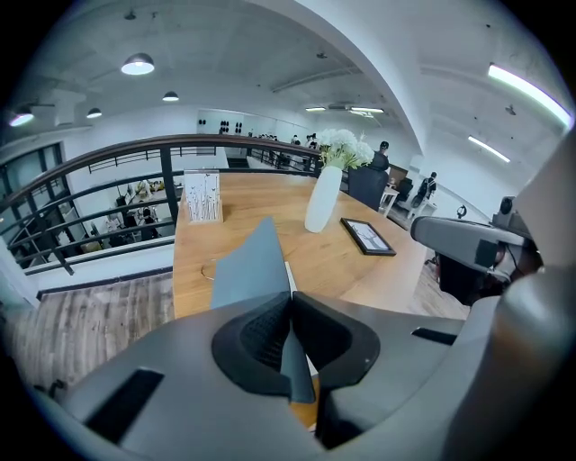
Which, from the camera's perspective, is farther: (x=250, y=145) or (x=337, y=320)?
(x=250, y=145)

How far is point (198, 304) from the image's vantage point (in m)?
0.19

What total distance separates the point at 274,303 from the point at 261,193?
0.59 metres

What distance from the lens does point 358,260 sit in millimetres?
369

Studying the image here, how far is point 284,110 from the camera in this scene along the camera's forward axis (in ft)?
15.81

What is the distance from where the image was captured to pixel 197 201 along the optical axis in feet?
1.08

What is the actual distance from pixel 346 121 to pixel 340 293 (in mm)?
6605

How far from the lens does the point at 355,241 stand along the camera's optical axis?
1.474 feet

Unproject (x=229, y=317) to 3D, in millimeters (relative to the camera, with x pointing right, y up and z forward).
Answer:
(-35, -52, 67)

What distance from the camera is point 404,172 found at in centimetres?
375.6

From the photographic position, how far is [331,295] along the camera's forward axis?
25.9 cm

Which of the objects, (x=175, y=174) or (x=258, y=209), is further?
(x=175, y=174)

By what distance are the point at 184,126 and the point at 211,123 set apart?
3.480ft

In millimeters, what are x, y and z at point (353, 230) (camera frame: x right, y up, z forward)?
(245, -7, 488)

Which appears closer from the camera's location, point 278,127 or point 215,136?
point 215,136

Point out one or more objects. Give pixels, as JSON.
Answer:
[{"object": "grey cover", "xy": [247, 266]}]

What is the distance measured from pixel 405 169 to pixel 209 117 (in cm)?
755.5

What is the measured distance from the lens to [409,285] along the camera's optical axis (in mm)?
313
